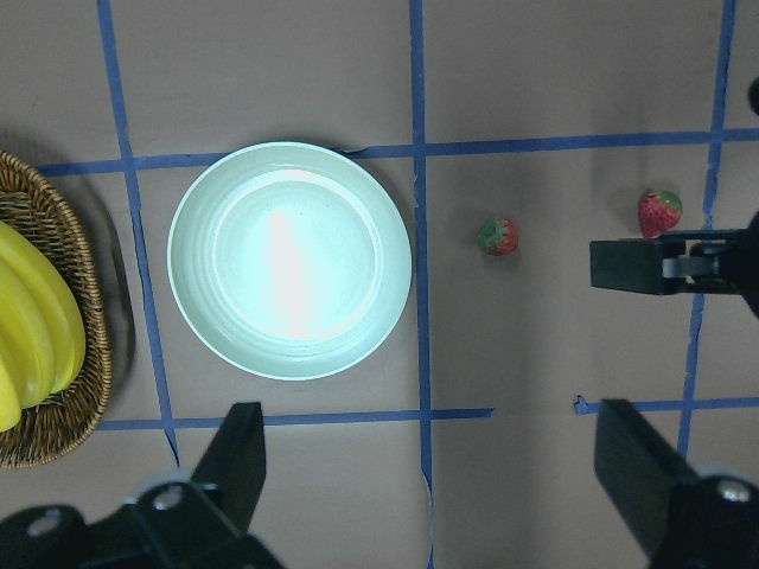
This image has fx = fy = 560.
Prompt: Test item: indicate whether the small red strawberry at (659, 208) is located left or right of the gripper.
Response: right

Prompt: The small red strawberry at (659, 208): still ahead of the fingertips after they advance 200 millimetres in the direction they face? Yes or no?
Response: yes

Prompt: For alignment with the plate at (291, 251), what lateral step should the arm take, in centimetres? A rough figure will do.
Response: left by 10 centimetres

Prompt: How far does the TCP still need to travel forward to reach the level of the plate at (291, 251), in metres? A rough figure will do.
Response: 0.31 metres

